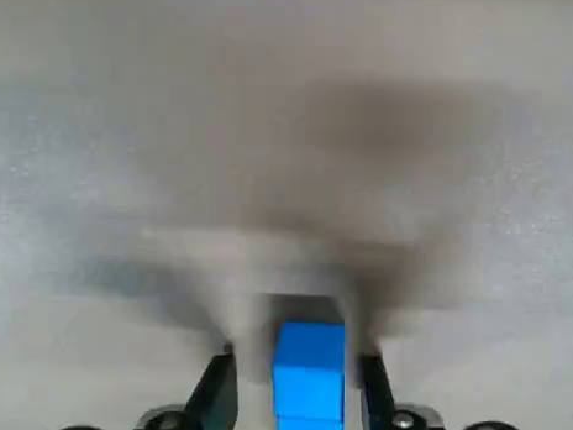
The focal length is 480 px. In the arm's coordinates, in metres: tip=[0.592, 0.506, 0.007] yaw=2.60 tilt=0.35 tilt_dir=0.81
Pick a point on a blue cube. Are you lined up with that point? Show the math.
Blue cube: at (309, 367)
Spot straight below the gripper: (300, 373)
Gap right in the picture ≈ 0.006 m
Gap up in the picture ≈ 0.022 m
Picture right, in the arm's axes = (cos(yaw), sin(yaw)) = (cos(2.60), sin(2.60)) = (-0.857, 0.516)
Picture up, in the arm's axes = (-sin(yaw), cos(yaw)) = (-0.516, -0.857)
Move = gap right × picture right + gap up × picture up = 0.006 × (-0.857, 0.516) + 0.022 × (-0.516, -0.857) = (-0.016, -0.016) m
New position = tip + move = (0.592, 0.506) + (-0.016, -0.016) = (0.576, 0.490) m
Length of the move = √((-0.016)² + (-0.016)²) = 0.023 m
Lined up (within 0.02 m)? 0.023 ≥ 0.02, so no
